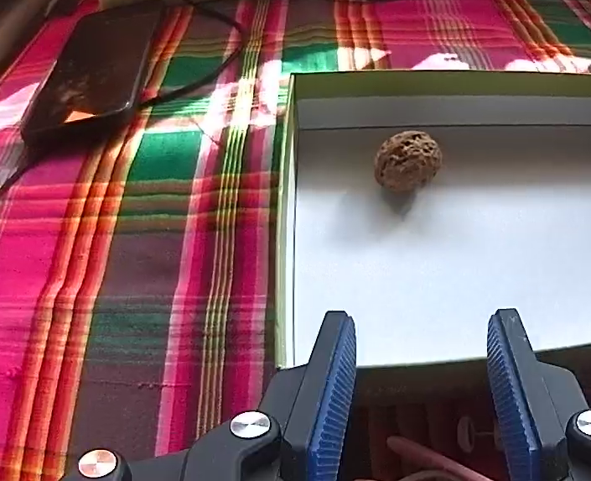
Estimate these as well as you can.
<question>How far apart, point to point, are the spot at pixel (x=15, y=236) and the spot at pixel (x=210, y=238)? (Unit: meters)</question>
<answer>Approximately 0.108 m.</answer>
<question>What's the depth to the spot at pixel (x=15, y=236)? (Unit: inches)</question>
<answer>Approximately 9.3 in.</answer>
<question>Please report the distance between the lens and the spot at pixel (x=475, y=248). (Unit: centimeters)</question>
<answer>Approximately 20.4 cm.</answer>
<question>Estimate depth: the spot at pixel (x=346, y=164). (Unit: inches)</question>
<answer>Approximately 9.5 in.</answer>
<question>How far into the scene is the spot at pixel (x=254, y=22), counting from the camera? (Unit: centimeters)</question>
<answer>Approximately 34.6 cm.</answer>
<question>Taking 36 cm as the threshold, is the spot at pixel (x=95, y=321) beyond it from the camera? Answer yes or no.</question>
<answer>No.</answer>
